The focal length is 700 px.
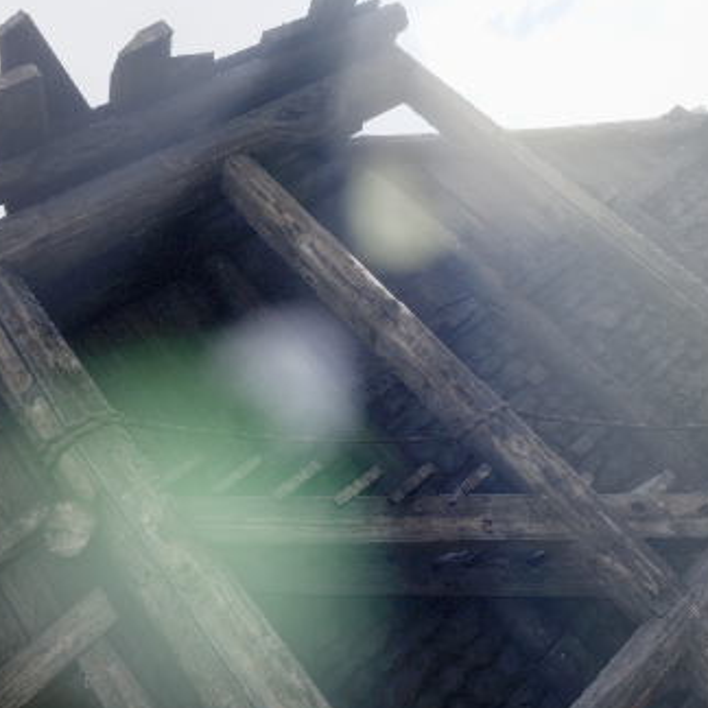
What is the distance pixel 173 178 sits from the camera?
5669mm

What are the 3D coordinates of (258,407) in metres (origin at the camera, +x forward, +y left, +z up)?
(7.30, 0.98, -0.52)

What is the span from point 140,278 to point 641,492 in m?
5.38

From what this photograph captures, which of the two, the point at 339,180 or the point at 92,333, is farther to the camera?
the point at 339,180

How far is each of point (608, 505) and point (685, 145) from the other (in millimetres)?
7234

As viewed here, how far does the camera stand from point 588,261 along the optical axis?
8.88m

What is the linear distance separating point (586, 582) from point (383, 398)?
8.52ft

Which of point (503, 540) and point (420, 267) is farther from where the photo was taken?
point (420, 267)

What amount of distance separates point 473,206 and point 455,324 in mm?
2152

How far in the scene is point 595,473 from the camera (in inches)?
297

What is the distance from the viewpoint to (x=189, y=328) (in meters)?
7.56

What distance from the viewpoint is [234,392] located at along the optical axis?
7.33 m

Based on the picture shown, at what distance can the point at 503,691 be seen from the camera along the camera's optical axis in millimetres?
6411

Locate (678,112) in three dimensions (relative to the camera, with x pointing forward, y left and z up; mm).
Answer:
(10259, -4903, 3677)

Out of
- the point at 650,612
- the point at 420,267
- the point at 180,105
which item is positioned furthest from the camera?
the point at 420,267

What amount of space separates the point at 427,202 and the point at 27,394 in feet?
18.6

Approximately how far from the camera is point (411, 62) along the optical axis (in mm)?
6792

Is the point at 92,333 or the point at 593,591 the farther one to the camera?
the point at 92,333

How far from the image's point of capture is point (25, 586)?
4427 mm

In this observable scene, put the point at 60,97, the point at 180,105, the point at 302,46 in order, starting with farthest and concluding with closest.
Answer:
1. the point at 302,46
2. the point at 180,105
3. the point at 60,97

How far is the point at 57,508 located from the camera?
433 centimetres

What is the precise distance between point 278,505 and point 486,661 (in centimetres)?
299

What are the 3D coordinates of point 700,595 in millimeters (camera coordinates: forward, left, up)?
(4717, -2245, -1536)
